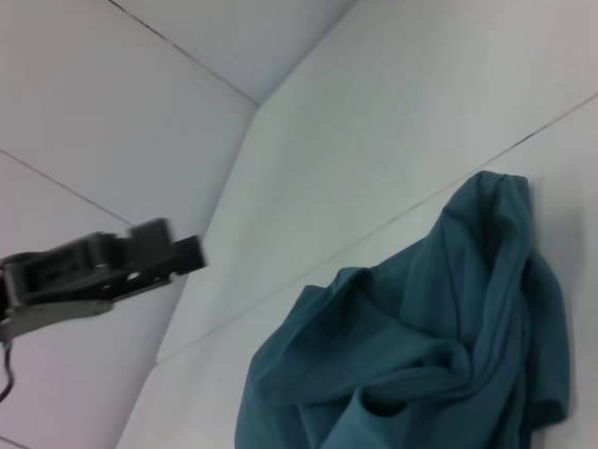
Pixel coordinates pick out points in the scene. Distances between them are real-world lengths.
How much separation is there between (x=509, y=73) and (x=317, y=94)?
0.493 metres

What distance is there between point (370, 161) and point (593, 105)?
28.0cm

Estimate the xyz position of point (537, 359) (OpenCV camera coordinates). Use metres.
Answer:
(0.123, 0.070, 0.329)

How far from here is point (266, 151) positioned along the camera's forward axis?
41.85 inches

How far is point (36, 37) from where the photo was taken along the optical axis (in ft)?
3.437

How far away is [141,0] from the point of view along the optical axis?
1117 millimetres

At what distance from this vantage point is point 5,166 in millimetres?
979

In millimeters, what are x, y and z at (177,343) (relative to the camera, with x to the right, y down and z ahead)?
(-176, 173, 915)

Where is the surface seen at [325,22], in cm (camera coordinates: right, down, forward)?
(4.5, -34.2, 108.3)

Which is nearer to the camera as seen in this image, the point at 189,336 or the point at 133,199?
the point at 189,336

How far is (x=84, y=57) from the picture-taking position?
1.086m

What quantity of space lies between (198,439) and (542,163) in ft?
1.466

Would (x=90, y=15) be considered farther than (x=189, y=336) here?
Yes

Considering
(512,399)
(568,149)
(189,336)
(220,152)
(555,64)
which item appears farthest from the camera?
(220,152)

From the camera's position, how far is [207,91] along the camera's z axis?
120.7cm

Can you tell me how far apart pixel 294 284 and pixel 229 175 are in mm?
574

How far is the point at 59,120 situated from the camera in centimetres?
104.2

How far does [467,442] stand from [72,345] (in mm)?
763

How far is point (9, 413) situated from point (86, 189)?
14.32 inches

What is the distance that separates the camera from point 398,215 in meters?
0.545

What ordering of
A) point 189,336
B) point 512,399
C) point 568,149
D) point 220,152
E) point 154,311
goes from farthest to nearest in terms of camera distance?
point 220,152
point 154,311
point 189,336
point 568,149
point 512,399

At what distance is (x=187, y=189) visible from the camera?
1143 millimetres

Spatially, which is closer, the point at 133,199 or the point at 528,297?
the point at 528,297
